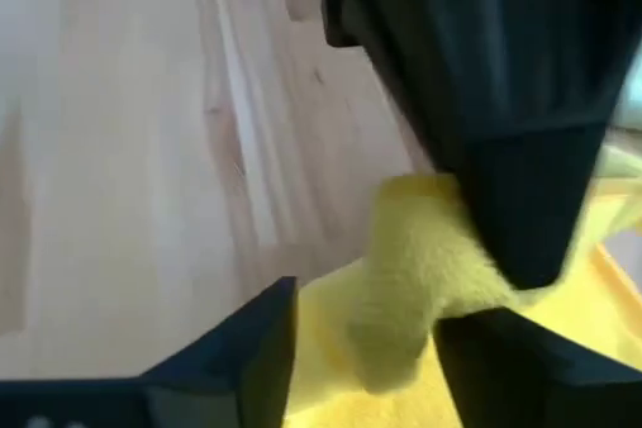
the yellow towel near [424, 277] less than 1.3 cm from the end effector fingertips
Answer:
no
